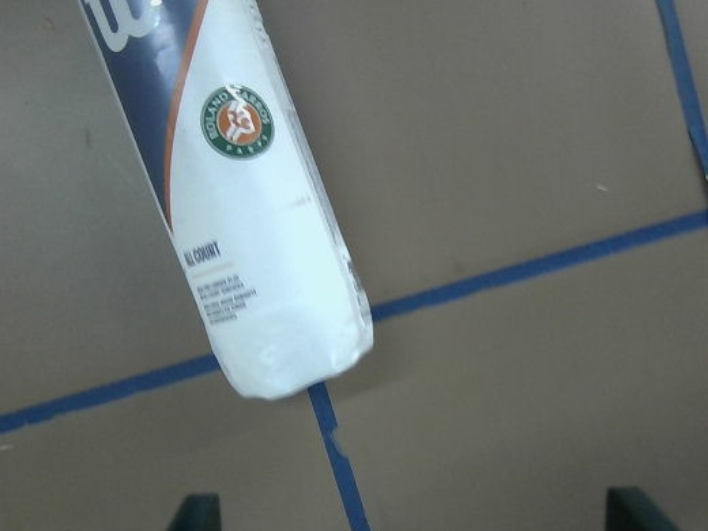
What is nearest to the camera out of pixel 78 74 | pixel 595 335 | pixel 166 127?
pixel 166 127

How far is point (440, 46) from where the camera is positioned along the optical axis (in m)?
0.33

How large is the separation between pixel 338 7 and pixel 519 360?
0.687 feet

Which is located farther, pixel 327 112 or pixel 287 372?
pixel 327 112

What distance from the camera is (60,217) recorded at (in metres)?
0.32

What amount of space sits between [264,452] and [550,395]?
0.16 meters

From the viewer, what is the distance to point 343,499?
1.115 feet

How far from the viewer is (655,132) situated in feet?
1.12

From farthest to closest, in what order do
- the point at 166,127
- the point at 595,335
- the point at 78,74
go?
1. the point at 595,335
2. the point at 78,74
3. the point at 166,127

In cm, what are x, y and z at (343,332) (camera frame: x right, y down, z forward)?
(-0.4, 2.9, 26.9)

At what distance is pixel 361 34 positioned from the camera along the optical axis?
330 mm

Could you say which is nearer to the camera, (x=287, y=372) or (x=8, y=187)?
(x=287, y=372)

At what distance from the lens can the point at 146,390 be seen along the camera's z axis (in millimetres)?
331

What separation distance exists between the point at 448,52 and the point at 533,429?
20.8cm

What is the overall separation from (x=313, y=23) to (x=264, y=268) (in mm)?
145

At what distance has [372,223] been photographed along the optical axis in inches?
13.17

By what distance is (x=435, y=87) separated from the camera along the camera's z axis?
13.13 inches

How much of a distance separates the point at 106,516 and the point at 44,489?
3.5 cm

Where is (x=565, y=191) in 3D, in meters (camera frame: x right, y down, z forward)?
(0.114, -0.040, 0.340)

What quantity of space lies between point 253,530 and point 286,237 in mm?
174

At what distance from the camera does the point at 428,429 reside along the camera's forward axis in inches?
13.43

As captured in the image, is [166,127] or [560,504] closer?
[166,127]

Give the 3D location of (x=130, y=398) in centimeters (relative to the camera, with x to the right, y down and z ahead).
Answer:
(-11.7, 6.9, 33.0)
